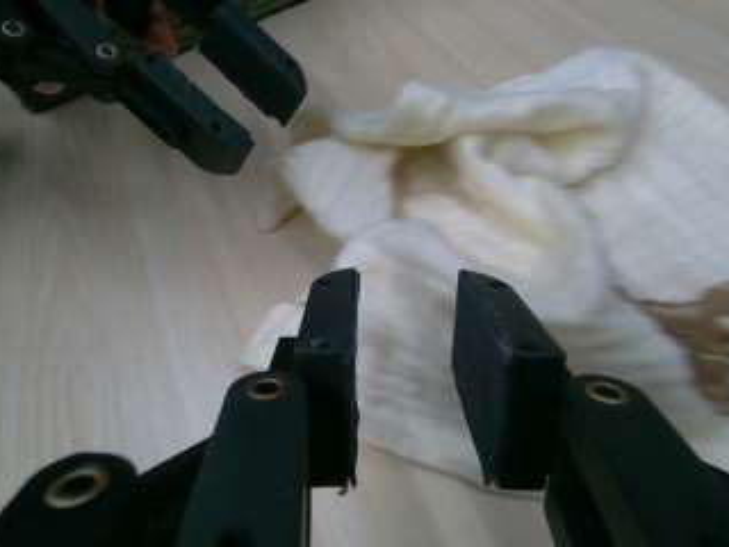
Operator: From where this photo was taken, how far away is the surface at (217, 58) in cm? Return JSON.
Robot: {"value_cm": 17.3}
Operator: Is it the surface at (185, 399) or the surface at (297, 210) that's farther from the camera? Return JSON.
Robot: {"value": "surface at (297, 210)"}
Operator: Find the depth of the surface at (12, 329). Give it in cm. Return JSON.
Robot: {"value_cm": 20.6}
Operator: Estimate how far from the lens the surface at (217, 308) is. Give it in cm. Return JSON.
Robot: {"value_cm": 19.4}
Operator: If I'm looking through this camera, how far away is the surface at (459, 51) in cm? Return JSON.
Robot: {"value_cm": 26.6}
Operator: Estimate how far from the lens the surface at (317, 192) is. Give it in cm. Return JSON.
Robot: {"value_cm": 19.5}
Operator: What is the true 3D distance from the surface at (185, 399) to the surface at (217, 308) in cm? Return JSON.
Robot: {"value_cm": 3.7}
